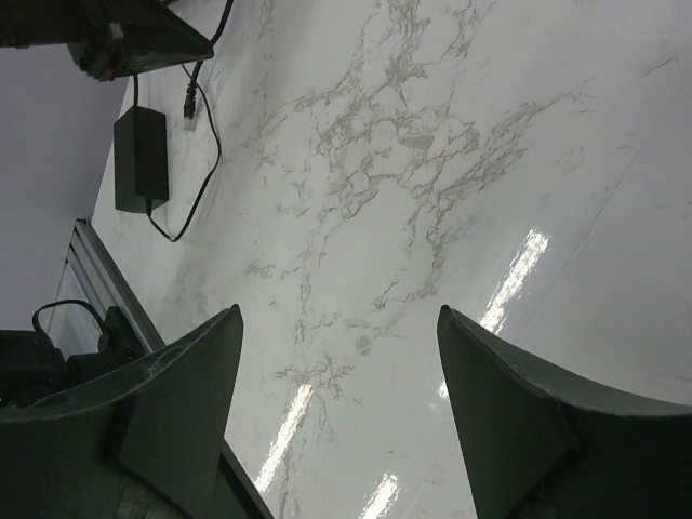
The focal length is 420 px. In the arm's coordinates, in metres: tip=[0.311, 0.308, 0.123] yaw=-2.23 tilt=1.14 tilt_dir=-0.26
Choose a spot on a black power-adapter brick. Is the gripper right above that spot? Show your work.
Black power-adapter brick: at (141, 150)
Spot straight below the gripper: (469, 316)
Offset right in the picture ≈ -0.350 m
Offset up in the picture ≈ 0.177 m
Picture right, in the arm's axes = (cos(yaw), sin(yaw)) = (cos(-2.23), sin(-2.23)) = (-0.612, -0.790)
Picture up, in the arm's axes = (-sin(yaw), cos(yaw)) = (0.790, -0.612)
Move = offset right × picture right + offset up × picture up = -0.350 × (-0.612, -0.790) + 0.177 × (0.790, -0.612) = (0.354, 0.168) m
Target = tip + move = (0.311, 0.308) + (0.354, 0.168) = (0.665, 0.476) m
Length of the move = √(0.354² + 0.168²) = 0.392 m
Lined up (within 0.02 m)? 0.392 ≥ 0.02, so no
